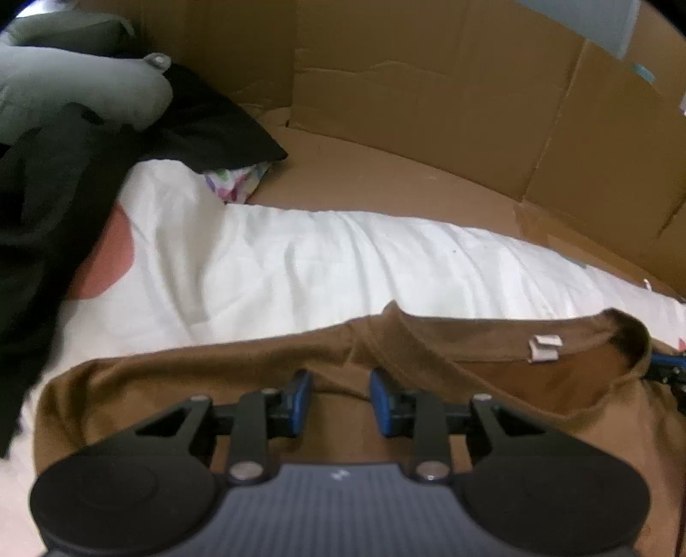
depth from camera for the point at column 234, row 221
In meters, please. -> Close to 0.232 meters.
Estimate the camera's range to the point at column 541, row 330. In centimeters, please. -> 18.9 centimeters, roughly.
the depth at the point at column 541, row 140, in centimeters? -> Approximately 26.8 centimeters.
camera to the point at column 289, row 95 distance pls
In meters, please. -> Roughly 0.340 meters from the viewpoint.
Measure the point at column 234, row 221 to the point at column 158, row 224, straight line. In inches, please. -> Close to 2.6 inches.
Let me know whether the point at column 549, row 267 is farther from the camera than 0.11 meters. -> Yes.
